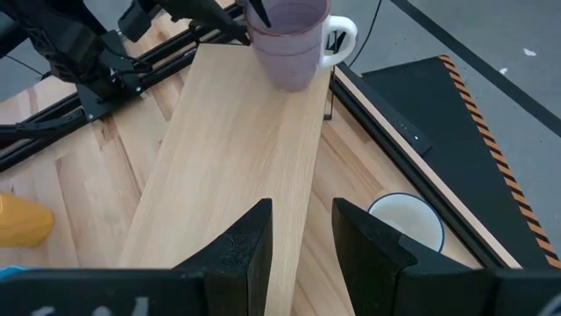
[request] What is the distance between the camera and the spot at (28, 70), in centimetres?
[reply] 75.6 centimetres or so.
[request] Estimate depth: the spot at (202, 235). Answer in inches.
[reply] Roughly 12.2 inches.
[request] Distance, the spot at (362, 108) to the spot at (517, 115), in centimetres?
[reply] About 139.0 centimetres.
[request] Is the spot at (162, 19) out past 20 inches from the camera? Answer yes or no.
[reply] Yes
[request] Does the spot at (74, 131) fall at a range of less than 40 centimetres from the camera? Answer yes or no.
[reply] No
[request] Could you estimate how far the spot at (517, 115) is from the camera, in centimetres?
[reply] Close to 139.9 centimetres.
